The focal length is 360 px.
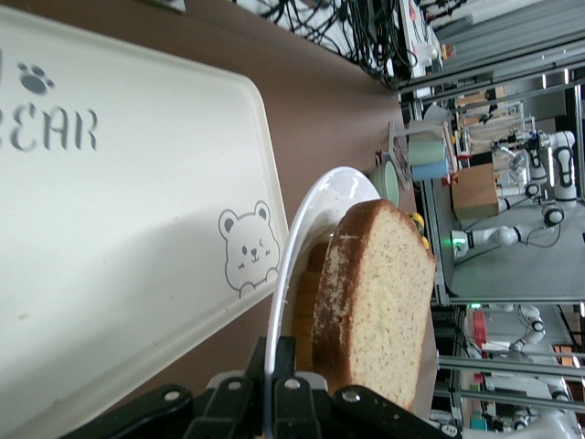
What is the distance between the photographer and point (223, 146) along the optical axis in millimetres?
399

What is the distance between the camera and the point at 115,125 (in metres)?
0.283

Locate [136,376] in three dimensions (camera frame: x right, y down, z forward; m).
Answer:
(-0.124, 0.119, 0.274)

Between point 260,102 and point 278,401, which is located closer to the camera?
point 278,401

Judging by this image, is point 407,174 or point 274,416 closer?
point 274,416

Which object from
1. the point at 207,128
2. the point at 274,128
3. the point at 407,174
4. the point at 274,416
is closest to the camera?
the point at 274,416

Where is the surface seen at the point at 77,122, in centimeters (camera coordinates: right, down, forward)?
(-15.9, -7.4, 25.6)

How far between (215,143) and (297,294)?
25.9 centimetres

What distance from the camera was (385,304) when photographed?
18.6cm

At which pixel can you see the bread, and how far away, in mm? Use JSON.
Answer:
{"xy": [380, 294], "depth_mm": 181}

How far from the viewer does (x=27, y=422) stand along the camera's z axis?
21.0 cm

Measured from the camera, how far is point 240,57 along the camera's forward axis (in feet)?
1.487

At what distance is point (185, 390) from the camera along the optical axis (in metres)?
0.115

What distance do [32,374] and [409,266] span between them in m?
0.240

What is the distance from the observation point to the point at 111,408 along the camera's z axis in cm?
25.4

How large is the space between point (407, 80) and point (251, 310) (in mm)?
1270

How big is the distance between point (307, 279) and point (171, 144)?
22.0 cm

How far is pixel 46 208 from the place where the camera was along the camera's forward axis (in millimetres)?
231
